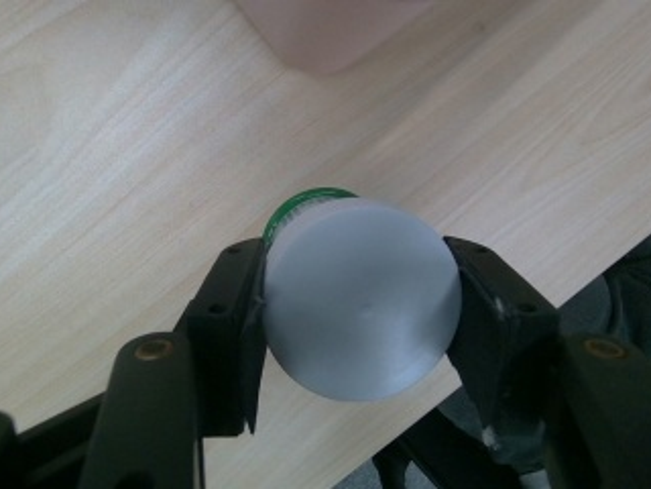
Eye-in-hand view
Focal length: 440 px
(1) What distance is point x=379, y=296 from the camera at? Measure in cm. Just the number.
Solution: 8.8
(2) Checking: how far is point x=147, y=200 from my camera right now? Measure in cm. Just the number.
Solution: 19.9
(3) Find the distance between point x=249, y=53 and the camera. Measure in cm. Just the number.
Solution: 19.4
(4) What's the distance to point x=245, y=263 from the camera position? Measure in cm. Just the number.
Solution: 9.1
